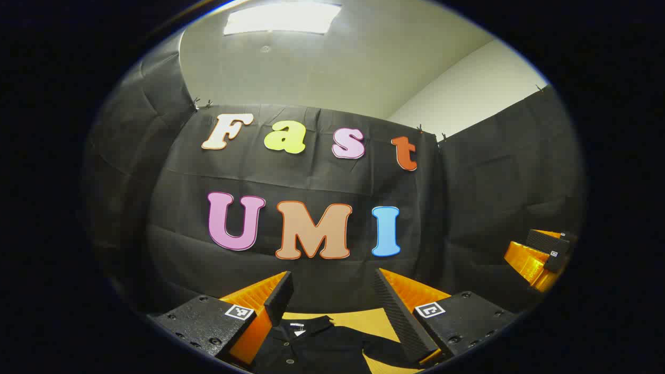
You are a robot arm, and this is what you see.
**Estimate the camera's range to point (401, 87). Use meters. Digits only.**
1.512

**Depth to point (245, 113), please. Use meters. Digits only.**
0.854

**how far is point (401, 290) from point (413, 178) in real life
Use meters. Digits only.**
0.870

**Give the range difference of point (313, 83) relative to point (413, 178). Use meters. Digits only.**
0.760

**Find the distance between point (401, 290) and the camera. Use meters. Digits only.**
0.101

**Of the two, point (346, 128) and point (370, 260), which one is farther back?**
point (346, 128)

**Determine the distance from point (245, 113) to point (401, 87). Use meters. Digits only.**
1.700

